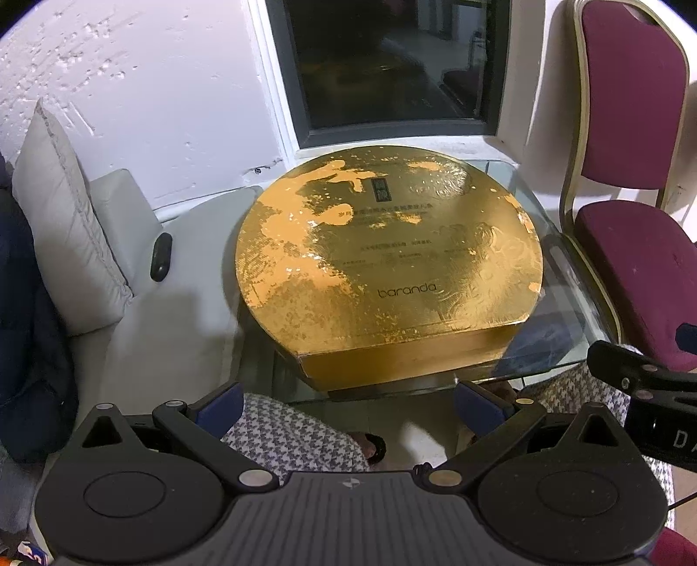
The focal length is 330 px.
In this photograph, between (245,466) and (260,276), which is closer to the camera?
(245,466)

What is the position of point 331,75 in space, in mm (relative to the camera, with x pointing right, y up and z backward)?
(-47, 478, -551)

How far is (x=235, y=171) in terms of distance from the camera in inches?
23.68

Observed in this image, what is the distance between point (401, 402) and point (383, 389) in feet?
1.43

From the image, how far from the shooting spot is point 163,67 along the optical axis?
38.0 centimetres

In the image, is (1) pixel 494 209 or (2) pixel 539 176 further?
(2) pixel 539 176

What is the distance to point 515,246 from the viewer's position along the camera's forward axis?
0.33 m

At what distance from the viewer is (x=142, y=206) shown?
598mm

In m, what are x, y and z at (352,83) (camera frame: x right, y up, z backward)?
(-0.003, 0.469, -0.570)

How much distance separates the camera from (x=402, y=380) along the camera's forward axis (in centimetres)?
36.1

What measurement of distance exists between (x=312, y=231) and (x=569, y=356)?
1.232 feet

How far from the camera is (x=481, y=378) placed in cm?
36.4

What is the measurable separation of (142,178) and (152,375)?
465 mm

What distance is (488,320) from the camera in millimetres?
289

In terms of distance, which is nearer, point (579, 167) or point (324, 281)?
point (324, 281)

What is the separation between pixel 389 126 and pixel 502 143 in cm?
28.0

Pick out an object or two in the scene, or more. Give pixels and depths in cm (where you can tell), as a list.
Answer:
- large round gold box [388, 270]: 32.6 cm
- small glass table [562, 331]
- small black remote [160, 257]: 46.9 cm
- cushion [65, 235]
- dark window [392, 65]
- grey sofa [144, 305]: 45.6 cm

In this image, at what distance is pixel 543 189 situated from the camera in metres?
0.65
